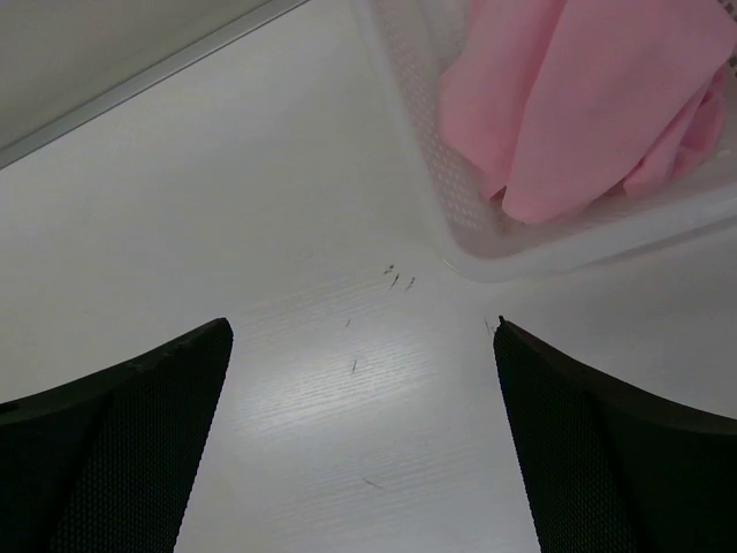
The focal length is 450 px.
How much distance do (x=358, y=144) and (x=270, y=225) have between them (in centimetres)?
11.2

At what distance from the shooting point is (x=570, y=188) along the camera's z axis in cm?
27.9

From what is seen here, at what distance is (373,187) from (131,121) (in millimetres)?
294

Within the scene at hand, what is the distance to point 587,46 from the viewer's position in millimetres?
249

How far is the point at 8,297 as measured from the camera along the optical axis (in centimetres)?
51.0

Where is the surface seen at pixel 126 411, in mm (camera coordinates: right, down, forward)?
(-50, 28, 89)

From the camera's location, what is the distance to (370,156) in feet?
1.334

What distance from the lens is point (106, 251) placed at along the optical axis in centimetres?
47.8

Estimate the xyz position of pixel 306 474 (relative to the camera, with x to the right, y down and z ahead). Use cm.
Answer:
(-6.2, 17.3, 38.7)

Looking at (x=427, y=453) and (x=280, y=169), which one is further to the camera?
(x=280, y=169)

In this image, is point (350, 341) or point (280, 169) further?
point (280, 169)

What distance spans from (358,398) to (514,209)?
20.1 cm

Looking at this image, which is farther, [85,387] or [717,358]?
[717,358]

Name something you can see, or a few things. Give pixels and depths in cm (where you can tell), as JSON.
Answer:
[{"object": "white mesh basket", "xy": [409, 128]}, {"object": "light pink t-shirt", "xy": [564, 104], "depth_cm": 25.8}]

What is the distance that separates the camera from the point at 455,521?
1.146 ft

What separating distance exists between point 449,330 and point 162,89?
0.397 m

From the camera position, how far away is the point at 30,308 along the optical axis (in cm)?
49.9

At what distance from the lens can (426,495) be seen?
0.358 metres
